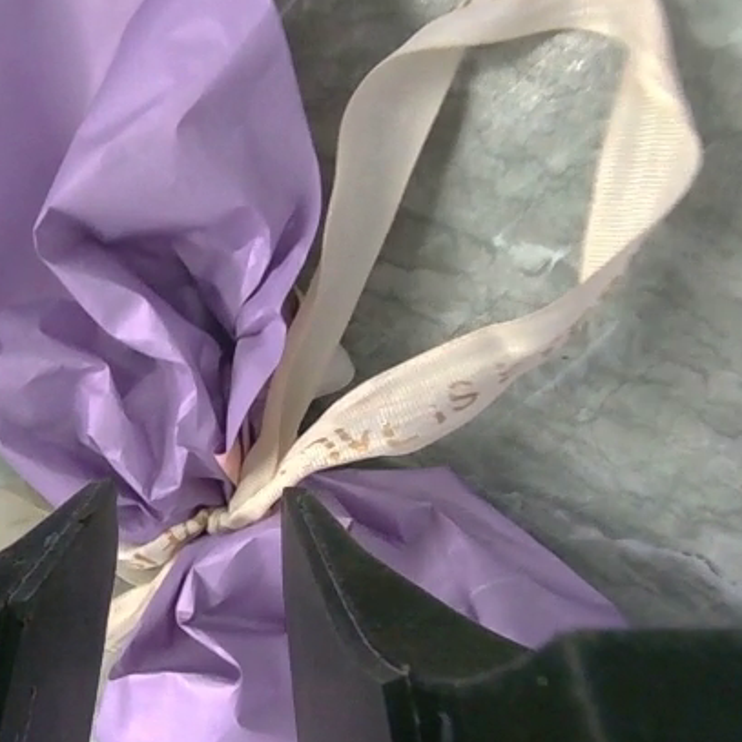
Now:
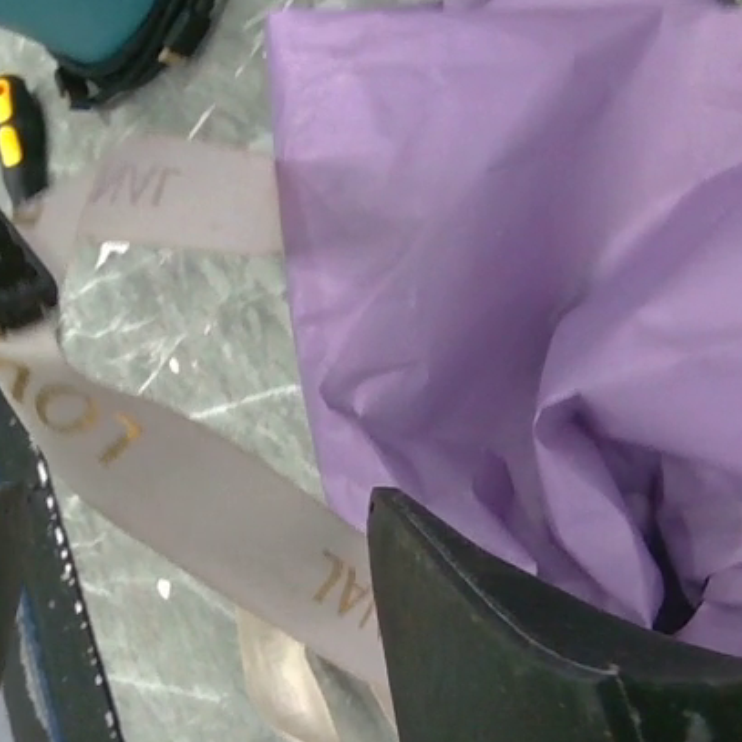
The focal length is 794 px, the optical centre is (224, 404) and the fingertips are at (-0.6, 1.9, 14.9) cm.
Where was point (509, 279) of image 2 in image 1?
[17, 152]
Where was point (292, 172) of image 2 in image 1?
out of view
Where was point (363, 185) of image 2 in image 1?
out of view
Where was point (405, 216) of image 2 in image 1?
out of view
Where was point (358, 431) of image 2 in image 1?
out of view
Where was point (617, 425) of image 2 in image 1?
[107, 226]
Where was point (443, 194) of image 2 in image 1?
out of view
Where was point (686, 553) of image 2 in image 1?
[225, 312]
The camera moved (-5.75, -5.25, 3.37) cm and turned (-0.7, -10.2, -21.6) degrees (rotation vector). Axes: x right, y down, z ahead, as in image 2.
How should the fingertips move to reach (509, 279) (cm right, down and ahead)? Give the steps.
In image 1: (17, 152)
Lens distortion: small
Corrected for the turn = (17, 152) rotated by (0.7, 10.2, 21.6) degrees = (265, 115)
Disparity in x = 265 - 509 = -244 px
Pixels from centre = 265 - 224 = 41 px
Depth = (focal length · move right - pixels from centre · move ahead) / disparity = (794 · (-5.75) - 41 · 3.37) / (-244) = (-4565.5 - 138.17) / (-244) = -4703.67 / (-244) = 19.3 cm
Right of the camera = (x - centre x) · depth / focal length = (509 - 224) · 19.3 / 794 = 6.9 cm
Down from the camera = (y - centre y) · depth / focal length = (279 - 404) · 19.3 / 794 = -3.0 cm
Offset = (right, down, depth) - fingertips = (6.9, -3.0, 19.3) - (-0.6, 1.9, 14.9) = (7.5, -4.9, 4.4) cm
If I closed now, would that point be between the fingertips? no
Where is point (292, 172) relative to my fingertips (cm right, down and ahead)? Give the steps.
In image 1: out of view, so can't triangulate
Estimated depth ≈ 20.7 cm
Right of the camera = (x - centre x) · depth / focal length = (292 - 224) · 20.7 / 794 = 1.8 cm
Down from the camera = (y - centre y) · depth / focal length = (172 - 404) · 20.7 / 794 = -6.0 cm
Offset = (right, down, depth) - fingertips = (1.8, -6.0, 20.7) - (-0.6, 1.9, 14.9) = (2.4, -7.9, 5.8) cm
If I closed now, would that point be between the fingertips? no
